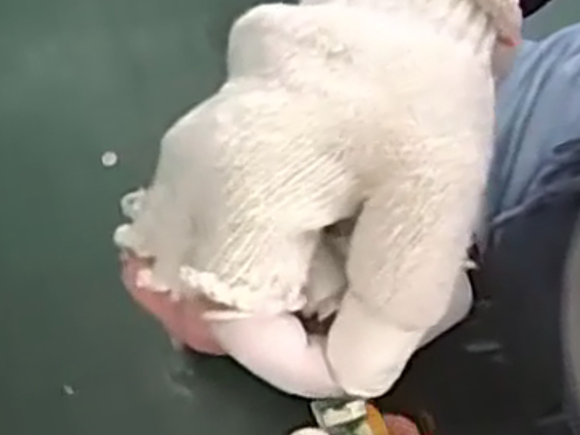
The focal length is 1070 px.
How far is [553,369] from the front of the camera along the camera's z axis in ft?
1.53

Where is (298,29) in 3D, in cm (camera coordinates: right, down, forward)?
(0.2, -5.1, 28.8)

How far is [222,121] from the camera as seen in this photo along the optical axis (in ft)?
0.92

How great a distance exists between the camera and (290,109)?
0.28m

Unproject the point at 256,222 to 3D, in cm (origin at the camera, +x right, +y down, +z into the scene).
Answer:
(-0.9, 0.1, 27.3)

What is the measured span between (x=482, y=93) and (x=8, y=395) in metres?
0.21

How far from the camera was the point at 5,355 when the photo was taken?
40.0 centimetres

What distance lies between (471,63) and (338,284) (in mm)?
71

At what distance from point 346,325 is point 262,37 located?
0.268 ft

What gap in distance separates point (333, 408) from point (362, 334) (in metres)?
0.02

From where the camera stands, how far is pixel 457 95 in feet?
0.94

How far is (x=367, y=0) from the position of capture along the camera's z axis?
29.5cm

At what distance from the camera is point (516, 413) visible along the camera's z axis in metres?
0.46

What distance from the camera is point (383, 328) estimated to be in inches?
10.99

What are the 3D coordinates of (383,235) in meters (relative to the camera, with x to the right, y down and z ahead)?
(0.024, 0.004, 0.275)

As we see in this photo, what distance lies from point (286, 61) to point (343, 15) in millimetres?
22

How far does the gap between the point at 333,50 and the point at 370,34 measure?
0.039 ft

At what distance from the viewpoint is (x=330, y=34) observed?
28.4 cm
